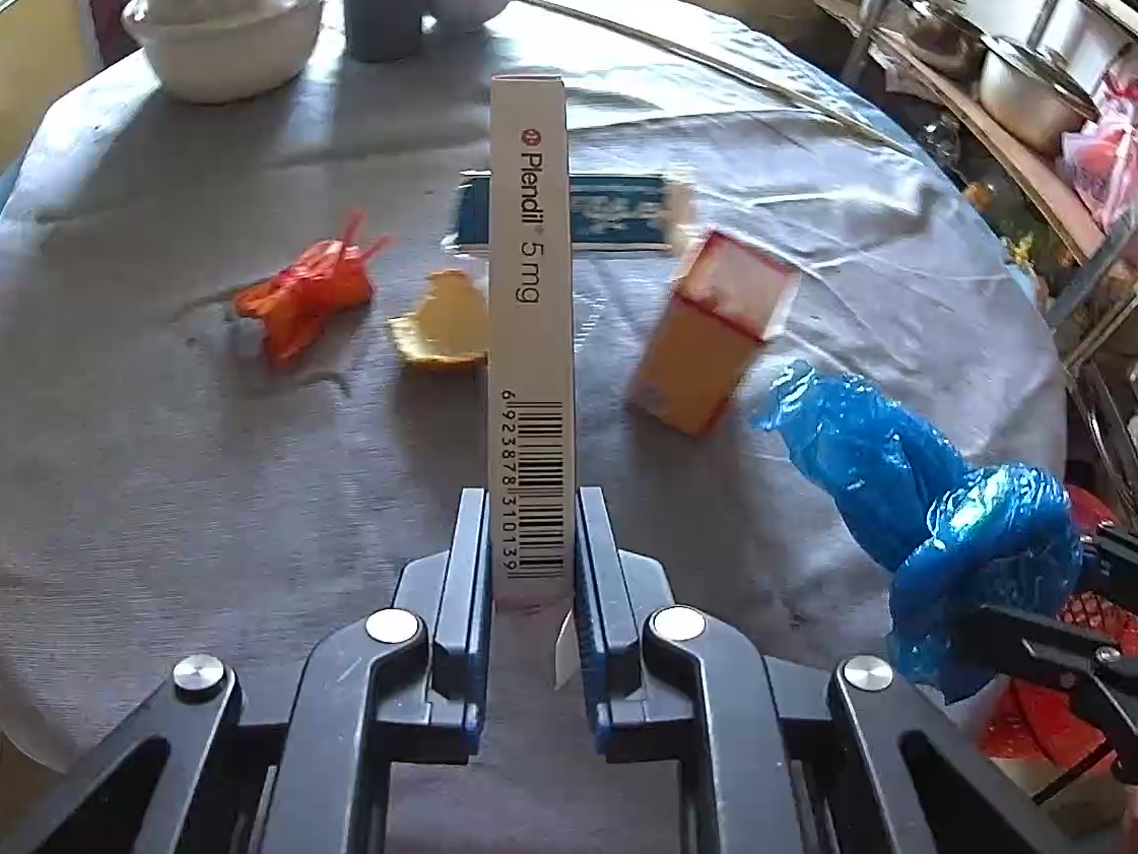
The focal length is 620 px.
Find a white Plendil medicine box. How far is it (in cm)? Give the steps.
Pixel: (532, 301)
Opposite edges: (489, 341), (572, 339)
Span in the image = sqrt((572 - 489)^2 + (341 - 339)^2) = 83 px
Physical span: about 1.5 cm
Distance = focal length * physical span / span in the image = 620 * 1.5 / 83 = 11.2 cm
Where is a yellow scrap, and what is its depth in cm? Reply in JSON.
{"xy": [449, 326], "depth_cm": 29.8}
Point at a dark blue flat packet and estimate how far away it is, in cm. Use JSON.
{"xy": [616, 219], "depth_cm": 25.4}
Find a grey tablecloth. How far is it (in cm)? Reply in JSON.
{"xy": [170, 463], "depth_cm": 24.7}
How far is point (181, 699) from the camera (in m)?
0.061
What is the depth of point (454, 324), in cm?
29.8
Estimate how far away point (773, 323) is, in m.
0.238
